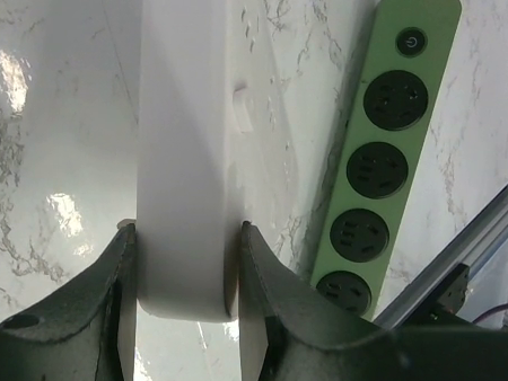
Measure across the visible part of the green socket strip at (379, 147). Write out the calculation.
Physical size ≈ 4.6 cm
Opposite edges: (345, 138), (418, 158)
Size in pixels = √((418 - 345)² + (158 - 138)²) = 76 px
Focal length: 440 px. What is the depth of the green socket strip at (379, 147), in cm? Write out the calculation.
Depth = focal length · physical size / size in pixels = 440 · 4.6 / 76 = 26.6 cm
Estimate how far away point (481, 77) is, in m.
0.428
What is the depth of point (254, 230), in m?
0.132
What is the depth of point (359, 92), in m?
0.278
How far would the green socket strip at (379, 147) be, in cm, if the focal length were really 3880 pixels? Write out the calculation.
Depth = focal length · physical size / size in pixels = 3880 · 4.6 / 76 = 234.8 cm
